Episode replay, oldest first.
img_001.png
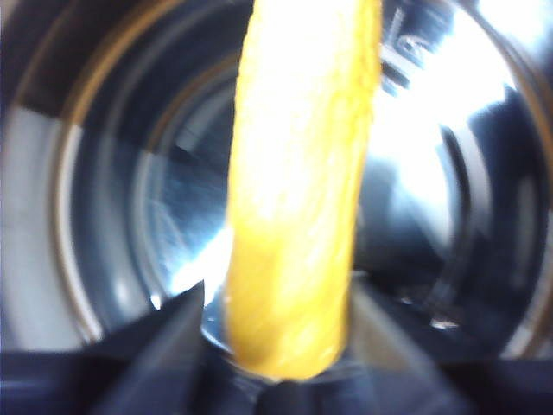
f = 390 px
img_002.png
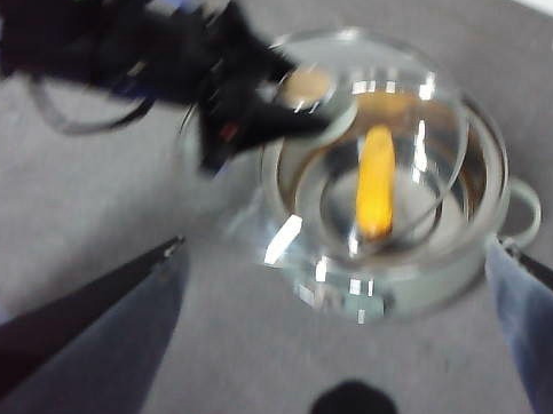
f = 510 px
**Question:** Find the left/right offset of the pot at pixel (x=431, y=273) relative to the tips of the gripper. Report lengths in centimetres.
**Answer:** right 6.9 centimetres

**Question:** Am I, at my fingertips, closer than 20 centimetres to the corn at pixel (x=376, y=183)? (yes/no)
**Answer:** no

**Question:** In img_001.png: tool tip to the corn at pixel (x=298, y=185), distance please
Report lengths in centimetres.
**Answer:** 3.9 centimetres

